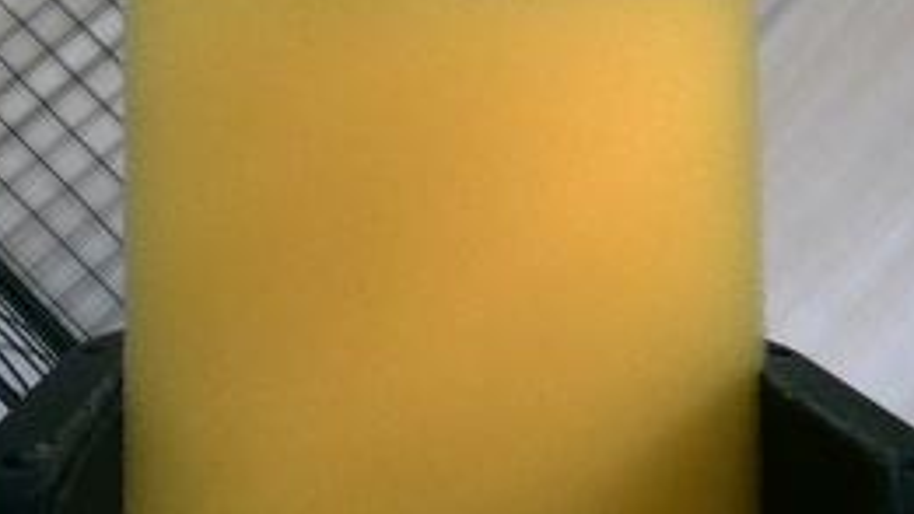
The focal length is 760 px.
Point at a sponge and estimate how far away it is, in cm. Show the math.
Position in the image: (439, 337)
Edges: (127, 346), (761, 346)
Span in pixels = 761 - 127 = 634 px
True span ~ 6.6 cm
Distance from the camera = focal length * true span / span in pixels = 760 * 6.6 / 634 = 7.9 cm
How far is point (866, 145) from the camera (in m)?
0.236
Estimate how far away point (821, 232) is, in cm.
23.2
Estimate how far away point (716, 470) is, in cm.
7.9
